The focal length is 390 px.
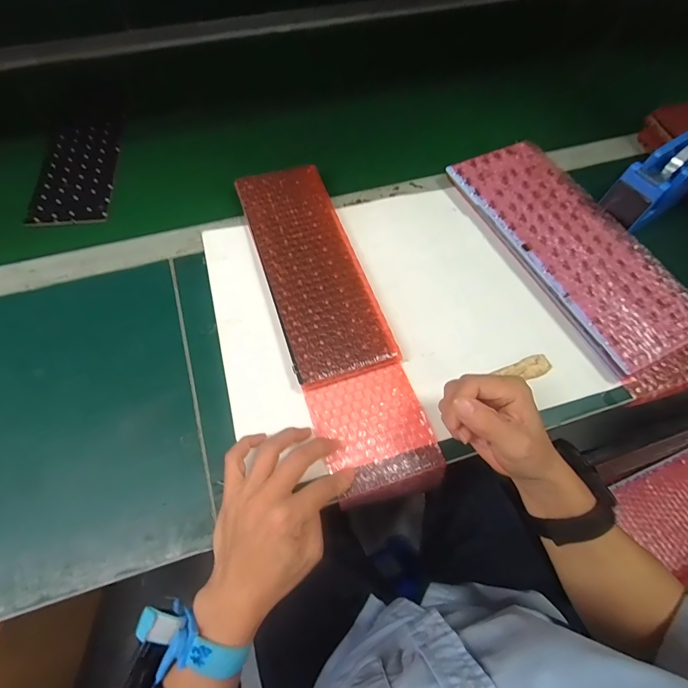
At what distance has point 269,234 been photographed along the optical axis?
435 millimetres

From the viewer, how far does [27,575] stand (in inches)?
11.53

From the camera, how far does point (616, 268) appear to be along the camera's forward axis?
422mm

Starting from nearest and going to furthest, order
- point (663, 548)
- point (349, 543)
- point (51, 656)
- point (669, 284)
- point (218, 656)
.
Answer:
point (218, 656) → point (669, 284) → point (349, 543) → point (663, 548) → point (51, 656)

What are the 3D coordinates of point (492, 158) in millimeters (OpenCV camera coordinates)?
(189, -236, 501)

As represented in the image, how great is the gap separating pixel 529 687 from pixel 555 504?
131mm

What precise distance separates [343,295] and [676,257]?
753mm

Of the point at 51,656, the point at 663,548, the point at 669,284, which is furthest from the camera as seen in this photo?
the point at 51,656

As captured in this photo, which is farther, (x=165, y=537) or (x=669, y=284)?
(x=669, y=284)

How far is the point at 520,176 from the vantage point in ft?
1.610

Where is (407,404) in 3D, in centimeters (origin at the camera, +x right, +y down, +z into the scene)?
(5.9, 5.6, 36.2)

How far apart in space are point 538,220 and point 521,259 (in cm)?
5.6

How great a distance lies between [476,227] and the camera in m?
0.475

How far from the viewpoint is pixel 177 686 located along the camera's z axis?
26.4 cm

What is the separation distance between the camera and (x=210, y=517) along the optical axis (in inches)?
12.44

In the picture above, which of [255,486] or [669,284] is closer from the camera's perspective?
[255,486]

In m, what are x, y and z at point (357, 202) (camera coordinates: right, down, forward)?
(0.016, -0.177, 0.489)

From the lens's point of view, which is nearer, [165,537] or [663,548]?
[165,537]

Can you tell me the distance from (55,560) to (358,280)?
0.357 metres

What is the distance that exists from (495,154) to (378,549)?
2.886 feet

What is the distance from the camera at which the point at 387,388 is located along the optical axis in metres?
0.368

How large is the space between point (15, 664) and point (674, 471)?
3.708ft

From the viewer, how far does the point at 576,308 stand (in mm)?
398
